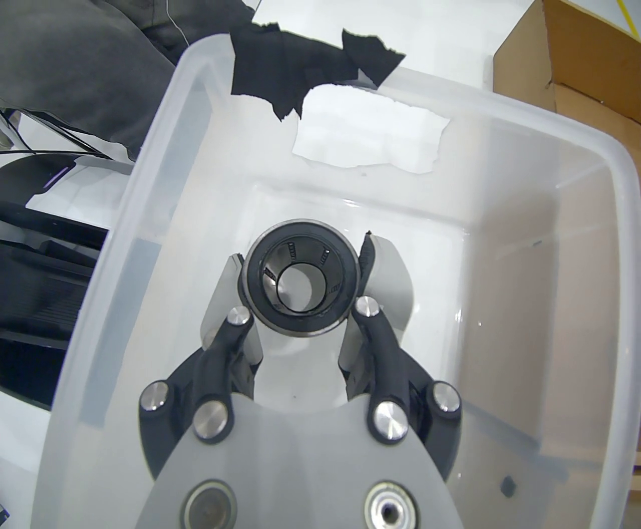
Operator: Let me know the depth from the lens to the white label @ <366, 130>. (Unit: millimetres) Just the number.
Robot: 117
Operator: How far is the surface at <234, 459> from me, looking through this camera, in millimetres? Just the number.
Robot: 51
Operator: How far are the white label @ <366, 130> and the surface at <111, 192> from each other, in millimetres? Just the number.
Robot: 490
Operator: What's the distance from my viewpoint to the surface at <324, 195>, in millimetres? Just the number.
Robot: 184
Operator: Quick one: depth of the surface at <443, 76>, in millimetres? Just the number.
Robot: 214
